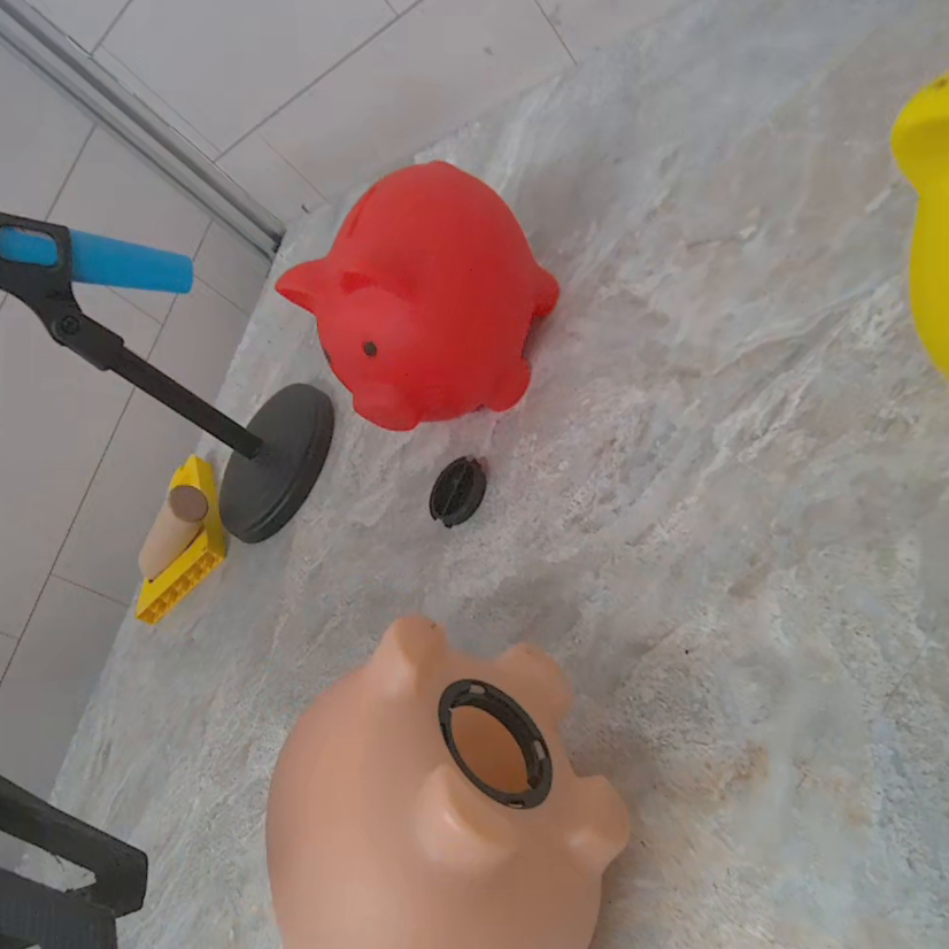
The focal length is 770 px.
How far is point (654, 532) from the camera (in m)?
0.313
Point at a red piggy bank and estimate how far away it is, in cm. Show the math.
Pixel: (430, 288)
Edges: (332, 366), (526, 241)
Span in the image = sqrt((526 - 332)^2 + (366 - 241)^2) = 231 px
True span: about 11.2 cm
Depth = focal length * true span / span in the image = 770 * 11.2 / 231 = 37.3 cm
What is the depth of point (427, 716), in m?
0.228
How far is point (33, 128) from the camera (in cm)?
69.5
